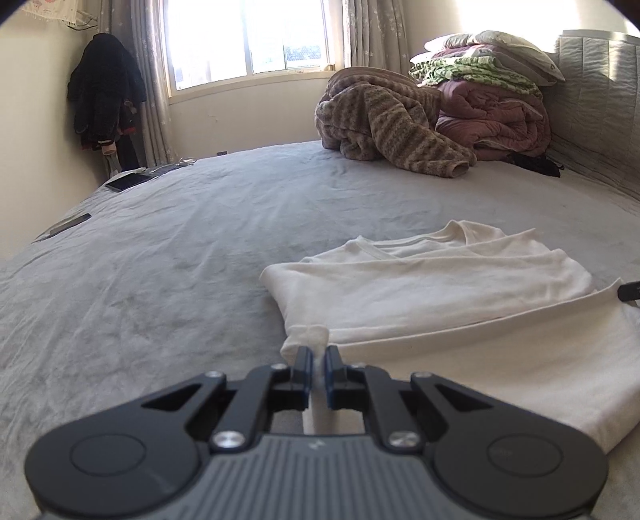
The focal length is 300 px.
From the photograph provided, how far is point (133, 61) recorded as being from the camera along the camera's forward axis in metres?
1.47

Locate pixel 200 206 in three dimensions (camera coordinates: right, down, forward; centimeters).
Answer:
(-24.7, -16.2, 59.3)

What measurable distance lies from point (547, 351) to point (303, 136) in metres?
2.46

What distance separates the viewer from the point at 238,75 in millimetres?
2016

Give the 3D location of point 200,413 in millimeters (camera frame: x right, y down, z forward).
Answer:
(-30, 34, 69)

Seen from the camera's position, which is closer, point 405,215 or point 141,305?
point 141,305

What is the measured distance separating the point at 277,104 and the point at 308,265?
232.7 cm

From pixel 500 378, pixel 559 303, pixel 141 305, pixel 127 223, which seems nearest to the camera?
pixel 500 378

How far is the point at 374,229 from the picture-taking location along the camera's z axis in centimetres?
41.5

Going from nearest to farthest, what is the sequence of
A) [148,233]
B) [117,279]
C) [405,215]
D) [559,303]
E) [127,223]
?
1. [559,303]
2. [117,279]
3. [405,215]
4. [148,233]
5. [127,223]

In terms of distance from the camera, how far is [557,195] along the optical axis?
1.798 ft

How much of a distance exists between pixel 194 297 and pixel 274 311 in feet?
0.32

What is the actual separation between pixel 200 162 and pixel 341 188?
36.83 inches

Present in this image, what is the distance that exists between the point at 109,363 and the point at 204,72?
2632 mm

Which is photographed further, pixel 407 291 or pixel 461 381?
pixel 407 291

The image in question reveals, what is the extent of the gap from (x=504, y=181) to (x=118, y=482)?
84.8cm

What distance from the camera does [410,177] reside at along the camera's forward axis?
2.141 feet

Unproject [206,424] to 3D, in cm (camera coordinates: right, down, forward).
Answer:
(-3.0, 3.9, 7.1)

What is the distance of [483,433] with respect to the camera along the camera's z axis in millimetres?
55

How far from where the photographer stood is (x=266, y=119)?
7.095ft

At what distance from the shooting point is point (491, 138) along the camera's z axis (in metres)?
0.83

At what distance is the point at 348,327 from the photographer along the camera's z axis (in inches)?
9.03

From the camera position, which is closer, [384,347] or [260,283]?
[384,347]
